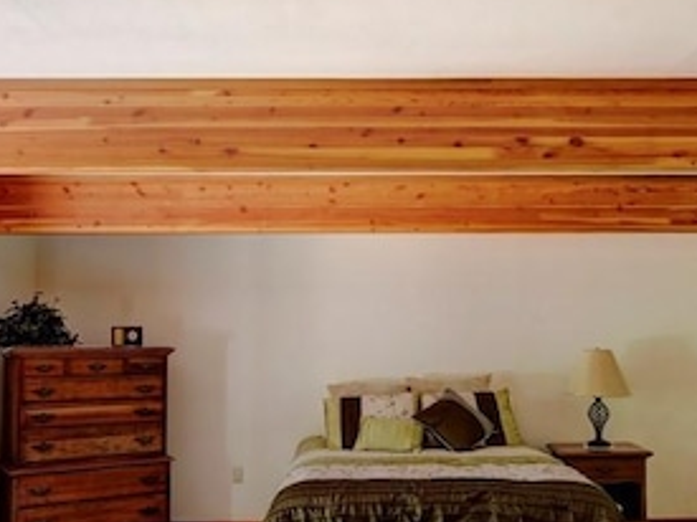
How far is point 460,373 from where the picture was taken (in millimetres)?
5831

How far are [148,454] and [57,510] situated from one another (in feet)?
2.09

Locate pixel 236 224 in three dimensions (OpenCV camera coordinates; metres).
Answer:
(-0.67, -0.22, 4.99)

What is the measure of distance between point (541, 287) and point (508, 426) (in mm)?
1115

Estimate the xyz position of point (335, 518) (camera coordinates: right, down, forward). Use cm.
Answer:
(-5, 117, 363)

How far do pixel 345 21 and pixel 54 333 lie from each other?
11.9ft

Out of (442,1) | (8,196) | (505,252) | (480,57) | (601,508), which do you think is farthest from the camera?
(505,252)

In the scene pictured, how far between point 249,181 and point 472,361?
2123 mm

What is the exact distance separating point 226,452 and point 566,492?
2.92 metres

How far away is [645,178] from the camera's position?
16.5 feet

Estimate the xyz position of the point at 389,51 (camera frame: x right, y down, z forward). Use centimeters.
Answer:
(15, -72, 284)

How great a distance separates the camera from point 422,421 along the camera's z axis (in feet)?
17.0

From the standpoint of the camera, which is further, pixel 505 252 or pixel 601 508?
pixel 505 252

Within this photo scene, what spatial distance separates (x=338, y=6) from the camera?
2.41 m

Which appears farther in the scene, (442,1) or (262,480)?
(262,480)

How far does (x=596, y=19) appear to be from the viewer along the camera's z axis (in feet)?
8.16

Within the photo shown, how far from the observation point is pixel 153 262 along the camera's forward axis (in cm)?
601

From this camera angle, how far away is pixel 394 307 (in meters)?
5.92

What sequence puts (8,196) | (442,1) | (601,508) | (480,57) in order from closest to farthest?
(442,1) → (480,57) → (601,508) → (8,196)

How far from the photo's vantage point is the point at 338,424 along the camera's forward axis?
211 inches

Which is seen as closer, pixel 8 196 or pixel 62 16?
pixel 62 16

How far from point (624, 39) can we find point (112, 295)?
14.4ft

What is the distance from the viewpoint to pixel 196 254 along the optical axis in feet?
19.7
